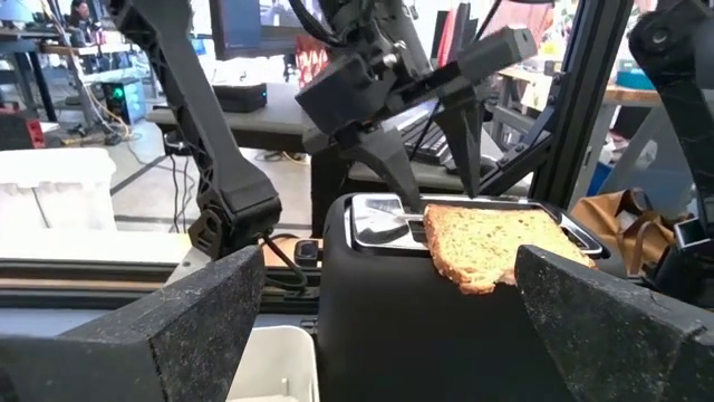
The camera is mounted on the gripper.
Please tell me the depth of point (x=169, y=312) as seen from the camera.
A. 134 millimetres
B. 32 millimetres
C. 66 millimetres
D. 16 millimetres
C

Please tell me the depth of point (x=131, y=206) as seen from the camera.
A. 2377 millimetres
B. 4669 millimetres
A

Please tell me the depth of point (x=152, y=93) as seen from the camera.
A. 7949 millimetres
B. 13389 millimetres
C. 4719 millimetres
C

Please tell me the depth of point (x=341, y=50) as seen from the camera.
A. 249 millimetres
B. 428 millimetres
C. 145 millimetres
A

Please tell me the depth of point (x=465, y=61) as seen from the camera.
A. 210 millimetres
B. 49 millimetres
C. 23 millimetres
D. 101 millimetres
A

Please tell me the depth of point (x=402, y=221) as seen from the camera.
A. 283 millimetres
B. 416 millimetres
A

